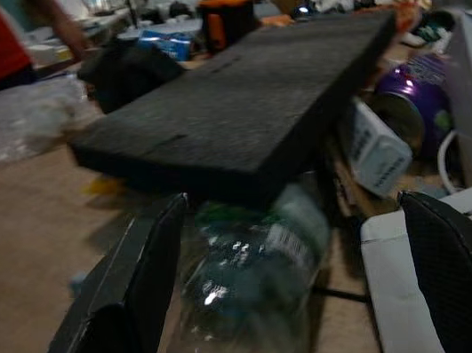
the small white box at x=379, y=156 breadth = 3.0 cm
